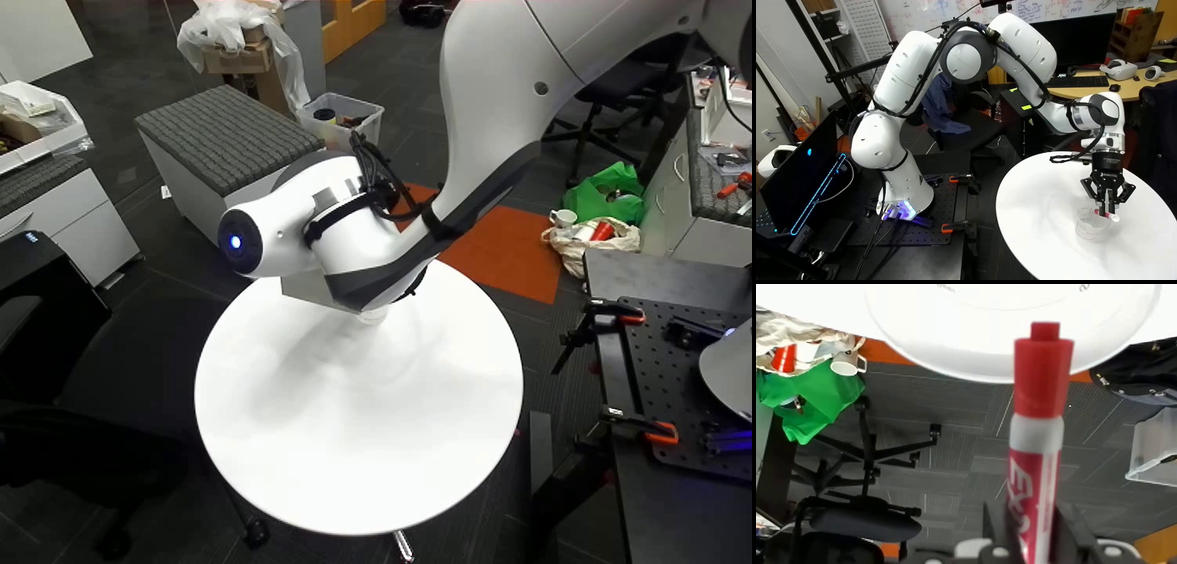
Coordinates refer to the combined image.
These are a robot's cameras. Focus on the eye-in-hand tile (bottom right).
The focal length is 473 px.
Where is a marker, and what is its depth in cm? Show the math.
Location: (1038, 433)
Edge pixels: (1009, 451), (1060, 456)
Span in pixels = √((1060 − 1009)² + (456 − 451)²) = 51 px
Real span ≈ 1.6 cm
Depth = focal length × real span / span in pixels = 473 × 1.6 / 51 = 14.8 cm
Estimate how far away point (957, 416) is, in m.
2.27
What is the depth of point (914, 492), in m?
3.61
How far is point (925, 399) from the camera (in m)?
2.12
